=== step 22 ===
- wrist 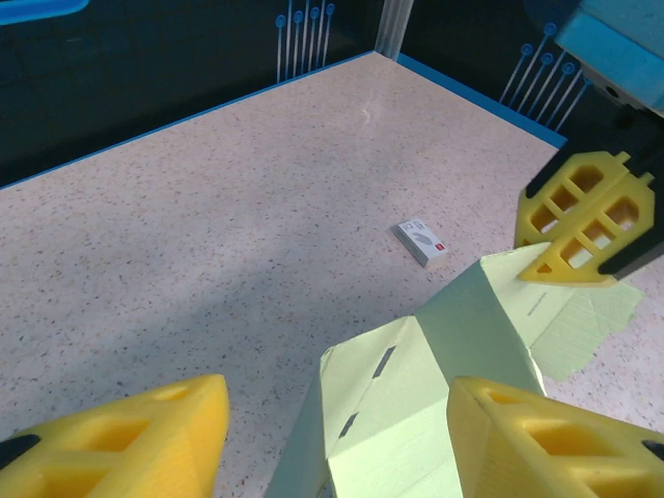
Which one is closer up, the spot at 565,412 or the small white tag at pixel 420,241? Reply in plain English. the spot at 565,412
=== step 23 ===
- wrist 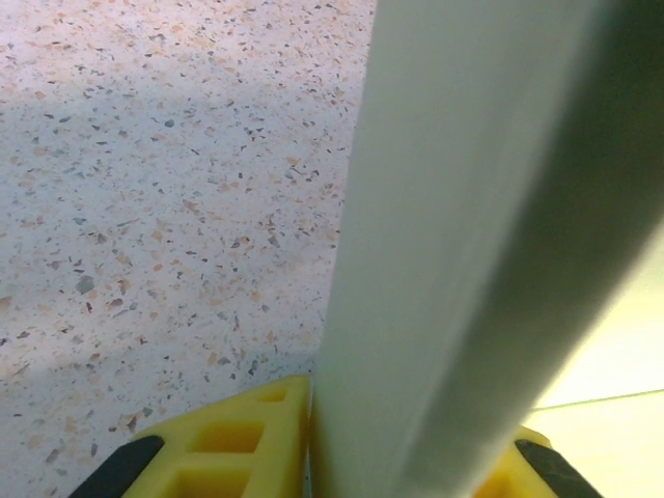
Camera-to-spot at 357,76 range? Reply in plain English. The depth is 17.9 centimetres.
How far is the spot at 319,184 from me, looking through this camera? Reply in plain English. It's 14.6 centimetres away.
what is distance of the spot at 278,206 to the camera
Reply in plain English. The camera is 13.7 centimetres from the spot at 278,206.
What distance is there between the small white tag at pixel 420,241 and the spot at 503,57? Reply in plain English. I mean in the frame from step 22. Best guess: 46.0 centimetres.
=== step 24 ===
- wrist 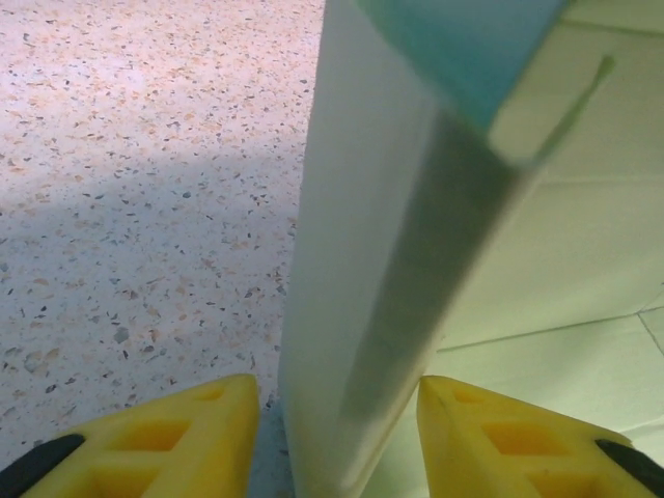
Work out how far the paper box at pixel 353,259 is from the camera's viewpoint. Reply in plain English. 6.2 centimetres from the camera.
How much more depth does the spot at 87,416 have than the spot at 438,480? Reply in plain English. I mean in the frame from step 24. My estimate is 3.4 centimetres.
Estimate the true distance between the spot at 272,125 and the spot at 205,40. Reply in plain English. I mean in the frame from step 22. That's roughly 13.4 centimetres.
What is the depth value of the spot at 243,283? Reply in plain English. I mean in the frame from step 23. Maybe 12.2 centimetres.
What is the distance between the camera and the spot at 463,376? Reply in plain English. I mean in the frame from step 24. Roughly 14.4 centimetres.
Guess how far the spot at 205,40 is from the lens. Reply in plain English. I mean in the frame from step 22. 52.4 centimetres.
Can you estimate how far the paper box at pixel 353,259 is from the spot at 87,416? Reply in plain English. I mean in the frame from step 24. It's about 9.8 centimetres.
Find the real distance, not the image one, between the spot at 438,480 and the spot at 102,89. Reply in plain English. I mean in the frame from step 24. My estimate is 20.8 centimetres.
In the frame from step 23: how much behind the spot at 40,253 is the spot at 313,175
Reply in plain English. 3.7 centimetres farther.
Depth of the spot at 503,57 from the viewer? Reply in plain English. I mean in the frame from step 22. Maybe 69.5 centimetres.
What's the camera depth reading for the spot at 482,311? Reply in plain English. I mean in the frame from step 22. I'd say 13.3 centimetres.
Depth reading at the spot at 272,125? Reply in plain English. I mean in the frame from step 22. The depth is 56.7 centimetres.
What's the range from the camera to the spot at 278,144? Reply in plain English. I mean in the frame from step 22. It's about 53.9 centimetres away.
